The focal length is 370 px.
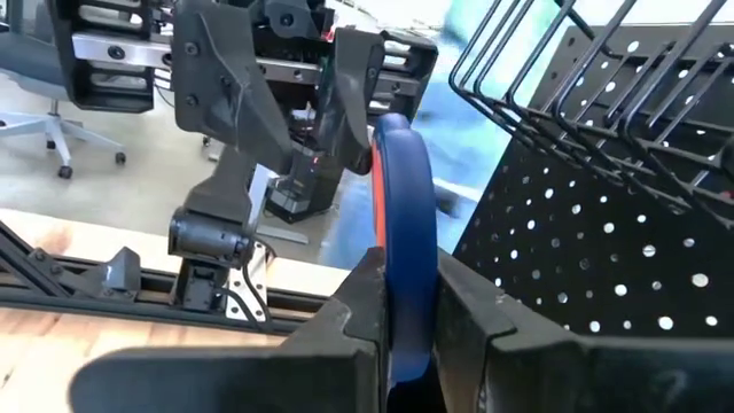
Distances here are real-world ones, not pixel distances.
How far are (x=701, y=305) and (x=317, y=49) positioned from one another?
0.216 meters

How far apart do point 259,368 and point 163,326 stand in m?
0.473

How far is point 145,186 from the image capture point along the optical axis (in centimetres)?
193.9

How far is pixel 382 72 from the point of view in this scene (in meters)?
0.211

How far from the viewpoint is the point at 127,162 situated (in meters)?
2.106

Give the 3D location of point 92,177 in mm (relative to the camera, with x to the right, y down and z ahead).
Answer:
(-1366, -136, 1835)

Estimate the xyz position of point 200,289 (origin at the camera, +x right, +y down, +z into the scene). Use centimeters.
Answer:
(-19.5, 10.0, 43.5)

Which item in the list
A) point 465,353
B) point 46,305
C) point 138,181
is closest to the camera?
point 465,353

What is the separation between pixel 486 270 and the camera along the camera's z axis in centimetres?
27.7

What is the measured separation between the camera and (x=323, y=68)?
194 mm

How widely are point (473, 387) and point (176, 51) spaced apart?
16.6 centimetres

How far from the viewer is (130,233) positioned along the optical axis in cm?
55.9

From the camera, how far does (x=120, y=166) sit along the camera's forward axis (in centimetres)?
202.6

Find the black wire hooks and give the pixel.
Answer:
(551,69)

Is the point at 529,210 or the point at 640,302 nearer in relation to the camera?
the point at 640,302

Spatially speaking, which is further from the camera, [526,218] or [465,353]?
[526,218]

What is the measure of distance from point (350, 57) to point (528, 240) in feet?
0.546

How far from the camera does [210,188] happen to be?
1.340 feet
